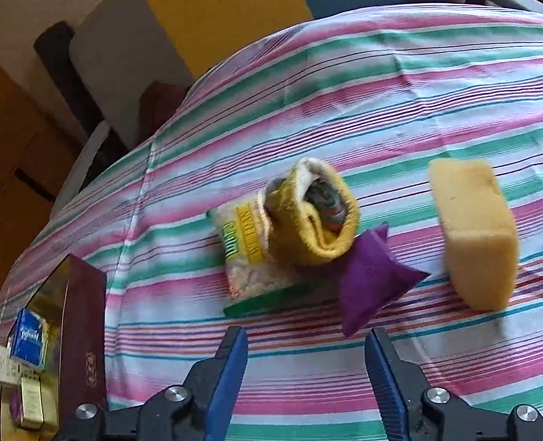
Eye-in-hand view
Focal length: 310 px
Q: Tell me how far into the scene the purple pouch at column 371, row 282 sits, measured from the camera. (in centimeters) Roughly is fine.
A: Around 15 cm.
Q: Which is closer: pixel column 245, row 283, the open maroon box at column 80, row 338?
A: The nearer one is pixel column 245, row 283.
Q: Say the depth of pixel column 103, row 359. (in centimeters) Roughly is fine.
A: Roughly 26 cm from the viewpoint.
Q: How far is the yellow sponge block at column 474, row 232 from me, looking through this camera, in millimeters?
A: Roughly 109 mm.
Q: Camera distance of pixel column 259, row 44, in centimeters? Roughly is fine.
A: I'd say 39 cm.
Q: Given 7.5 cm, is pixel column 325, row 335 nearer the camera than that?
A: nope
